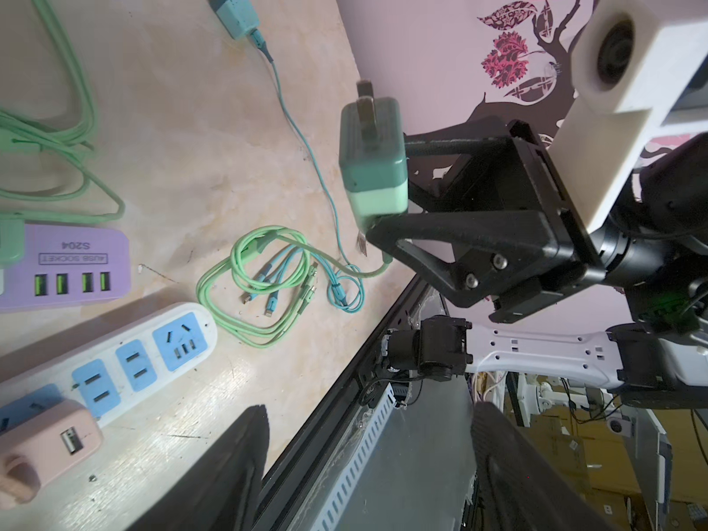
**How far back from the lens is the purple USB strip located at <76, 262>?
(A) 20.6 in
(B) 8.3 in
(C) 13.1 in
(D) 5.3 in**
B

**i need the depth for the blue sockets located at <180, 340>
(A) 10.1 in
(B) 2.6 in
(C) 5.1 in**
A

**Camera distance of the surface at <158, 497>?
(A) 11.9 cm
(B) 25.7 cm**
B

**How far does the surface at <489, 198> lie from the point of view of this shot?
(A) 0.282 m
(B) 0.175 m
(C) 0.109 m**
B

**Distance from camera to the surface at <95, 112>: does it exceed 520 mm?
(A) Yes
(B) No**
B

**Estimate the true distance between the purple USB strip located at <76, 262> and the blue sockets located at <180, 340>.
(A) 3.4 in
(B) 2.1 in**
A

